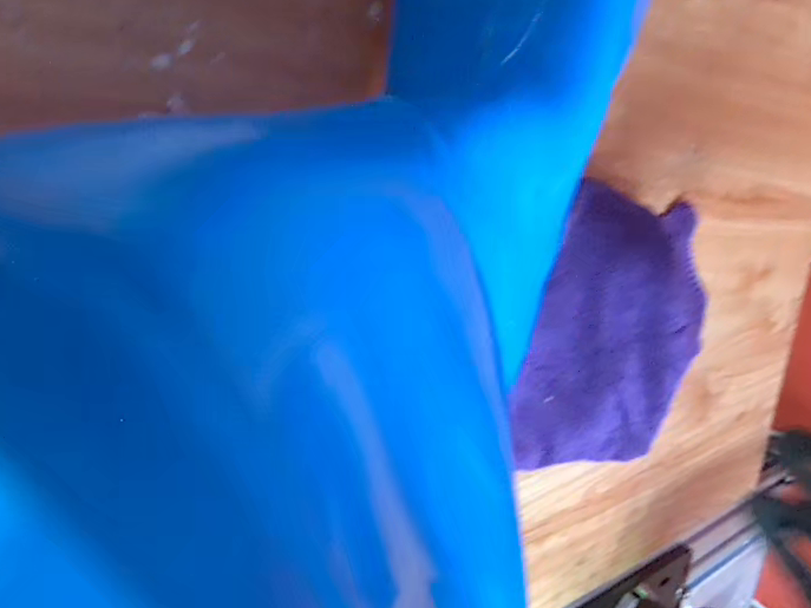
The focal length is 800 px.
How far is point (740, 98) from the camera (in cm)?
37.0
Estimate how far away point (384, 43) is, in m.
0.21
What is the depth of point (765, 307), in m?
0.47
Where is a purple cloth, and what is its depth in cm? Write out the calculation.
Location: (619, 320)
Opposite edges: (577, 461), (655, 214)
Apparent span = sqrt((655 - 577)^2 + (461 - 214)^2) = 259 px
True span ≈ 10.0 cm
Distance = focal length * true span / apparent span = 800 * 10.0 / 259 = 30.9 cm
